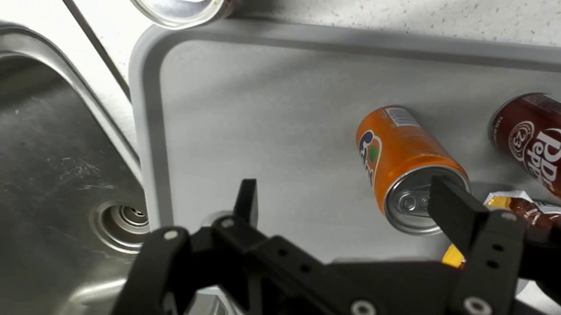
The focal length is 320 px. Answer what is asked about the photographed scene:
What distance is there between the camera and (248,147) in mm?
305

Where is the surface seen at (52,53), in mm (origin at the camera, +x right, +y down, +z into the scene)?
(-199, -91, 278)

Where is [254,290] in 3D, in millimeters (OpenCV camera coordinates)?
(-9, 41, 99)

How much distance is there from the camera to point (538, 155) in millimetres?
229

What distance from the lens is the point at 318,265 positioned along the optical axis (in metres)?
0.088

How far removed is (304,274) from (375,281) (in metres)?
0.021

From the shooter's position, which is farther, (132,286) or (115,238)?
(115,238)

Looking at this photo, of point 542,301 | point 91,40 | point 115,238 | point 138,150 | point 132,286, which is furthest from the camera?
point 115,238

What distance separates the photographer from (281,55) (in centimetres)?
26.3

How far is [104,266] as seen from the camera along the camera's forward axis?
593 millimetres

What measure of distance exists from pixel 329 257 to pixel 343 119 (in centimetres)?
16.9

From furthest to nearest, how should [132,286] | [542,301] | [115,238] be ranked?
[115,238] → [542,301] → [132,286]

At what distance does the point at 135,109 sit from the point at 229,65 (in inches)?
3.49

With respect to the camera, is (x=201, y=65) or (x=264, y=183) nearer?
(x=201, y=65)

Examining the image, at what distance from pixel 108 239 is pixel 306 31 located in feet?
1.664

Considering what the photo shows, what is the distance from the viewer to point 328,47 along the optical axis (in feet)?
0.848

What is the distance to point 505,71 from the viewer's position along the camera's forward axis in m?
0.258

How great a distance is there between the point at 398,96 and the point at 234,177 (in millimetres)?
170

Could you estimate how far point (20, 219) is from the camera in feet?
1.619

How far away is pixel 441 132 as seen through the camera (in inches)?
11.26

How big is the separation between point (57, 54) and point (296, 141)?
222 millimetres

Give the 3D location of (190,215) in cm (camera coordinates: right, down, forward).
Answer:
(-9.9, 6.3, 34.6)

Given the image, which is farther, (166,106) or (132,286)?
(166,106)
